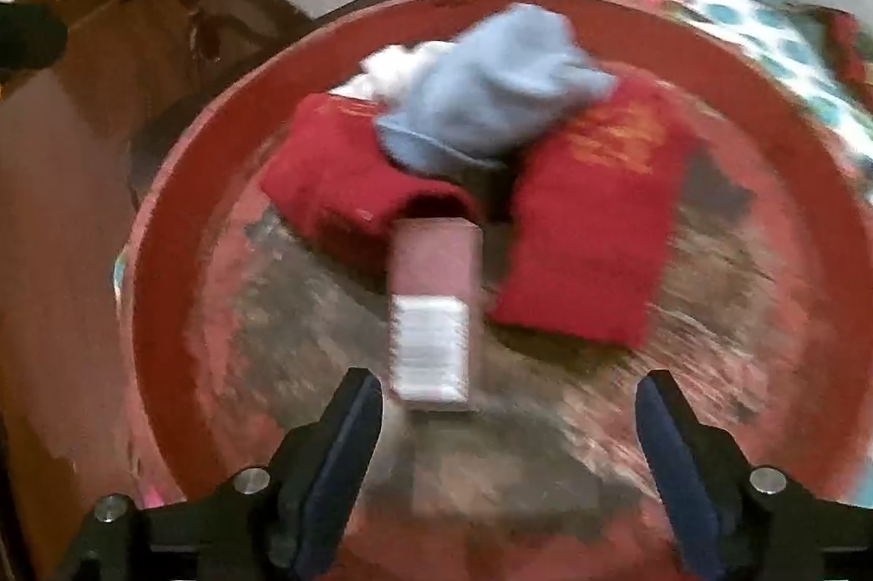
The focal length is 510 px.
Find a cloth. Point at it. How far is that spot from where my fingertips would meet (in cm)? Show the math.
Where the fingertips would meet: at (512, 388), depth ≈ 12.9 cm
Cloth: at (515, 73), depth ≈ 16.6 cm
Forward = object depth - fingertip depth = 16.6 - 12.9 = 3.7 cm
Right of the fingertips ≈ 0.1 cm
Down from the fingertips ≈ -9.5 cm
Total distance = sqrt(forward^2 + right^2 + down^2) = sqrt(3.7^2 + 0.1^2 + (-9.5)^2) = 10.2 cm
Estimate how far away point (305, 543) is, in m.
0.064
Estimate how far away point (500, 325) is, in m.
0.201
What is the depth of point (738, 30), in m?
0.278
